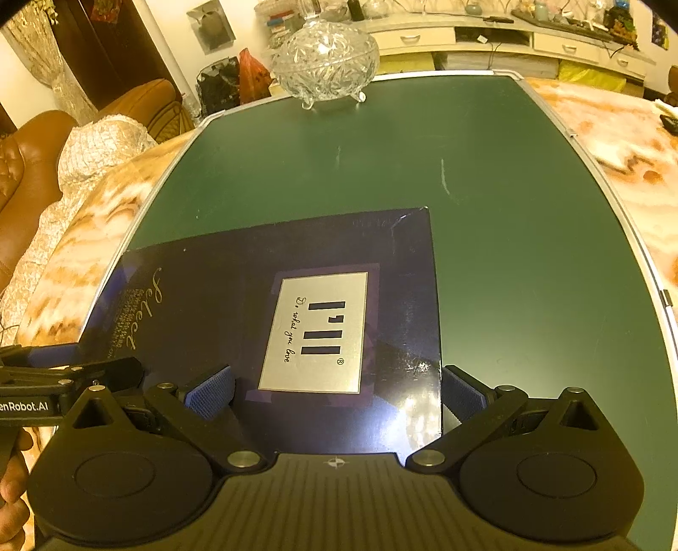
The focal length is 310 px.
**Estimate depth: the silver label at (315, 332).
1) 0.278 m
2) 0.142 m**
2

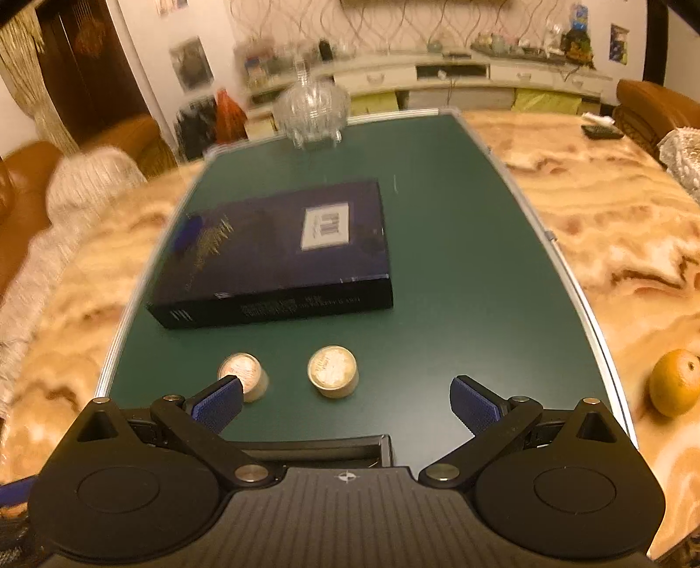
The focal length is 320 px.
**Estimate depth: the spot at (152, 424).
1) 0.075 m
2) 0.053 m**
1

